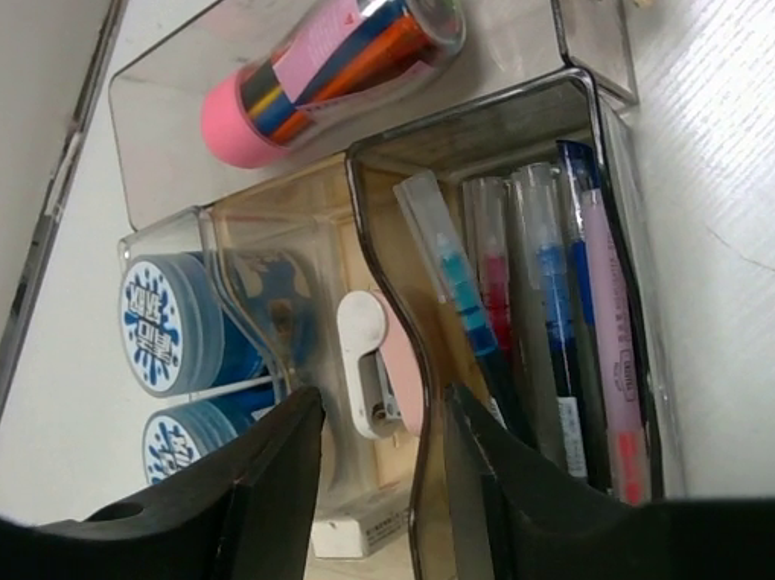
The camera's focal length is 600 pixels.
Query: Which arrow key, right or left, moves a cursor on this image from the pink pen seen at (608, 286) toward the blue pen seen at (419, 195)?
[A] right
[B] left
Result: [B]
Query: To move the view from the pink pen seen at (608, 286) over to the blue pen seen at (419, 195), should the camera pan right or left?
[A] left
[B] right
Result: [A]
